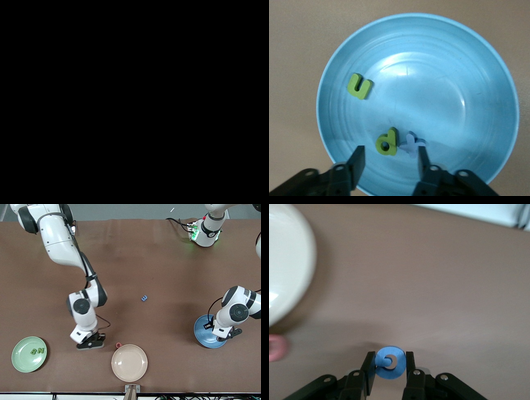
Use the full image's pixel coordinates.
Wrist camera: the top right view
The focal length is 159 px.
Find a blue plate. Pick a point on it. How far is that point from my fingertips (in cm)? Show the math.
Where the fingertips would meet: pixel (390, 159), depth ≈ 16.4 cm
Blue plate: pixel (452, 81), depth ≈ 16.4 cm
Ahead = object depth - fingertip depth = 16.4 - 16.4 = 0.0 cm
Right of the fingertips ≈ 6.4 cm
Down from the fingertips ≈ -8.1 cm
Total distance = sqrt(ahead^2 + right^2 + down^2) = sqrt(0.0^2 + 6.4^2 + (-8.1)^2) = 10.3 cm
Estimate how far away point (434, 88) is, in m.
0.168
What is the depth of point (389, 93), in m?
0.177
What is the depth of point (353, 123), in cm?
18.7
